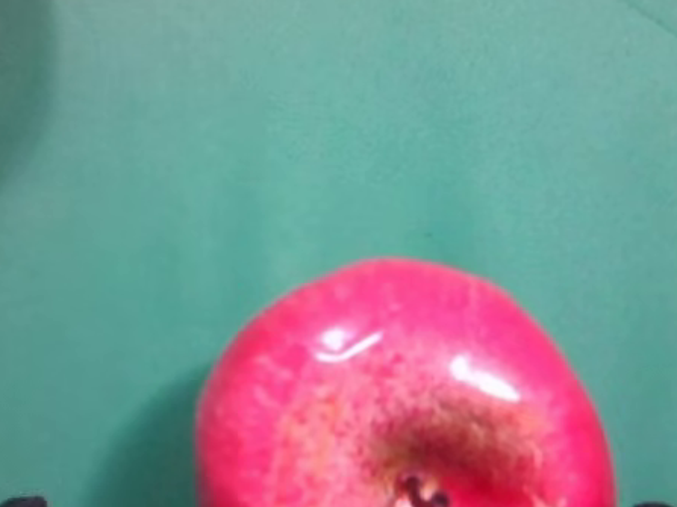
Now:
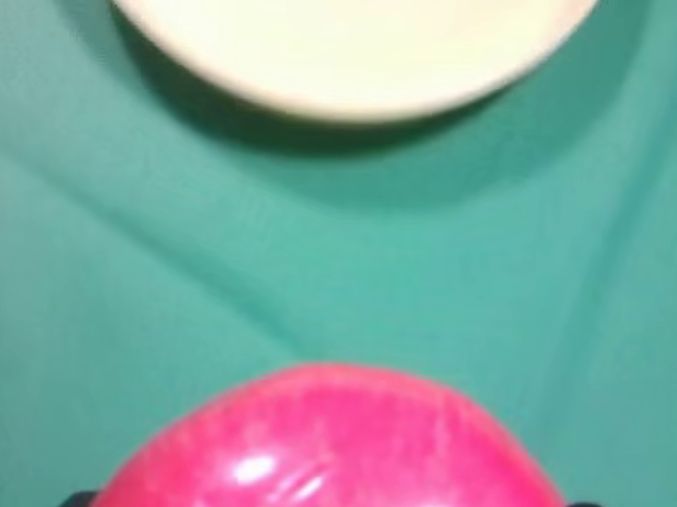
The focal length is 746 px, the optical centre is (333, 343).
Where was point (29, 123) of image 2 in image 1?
out of view
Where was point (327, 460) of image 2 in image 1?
moved
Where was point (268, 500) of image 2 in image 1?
moved
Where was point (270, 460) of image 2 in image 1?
moved
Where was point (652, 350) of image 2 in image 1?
out of view
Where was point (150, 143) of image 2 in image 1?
out of view
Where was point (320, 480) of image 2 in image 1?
moved
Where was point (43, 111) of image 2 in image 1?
out of view
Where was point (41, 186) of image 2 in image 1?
out of view
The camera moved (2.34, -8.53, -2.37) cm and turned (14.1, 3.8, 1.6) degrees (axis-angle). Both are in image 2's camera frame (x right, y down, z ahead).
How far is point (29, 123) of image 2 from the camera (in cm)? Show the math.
Same point in image 1: out of view, so can't triangulate
Depth by eye ≈ 25.1 cm
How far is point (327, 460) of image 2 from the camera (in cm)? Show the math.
Same point in image 1: it moved, so can't triangulate
Depth by eye ≈ 8.2 cm
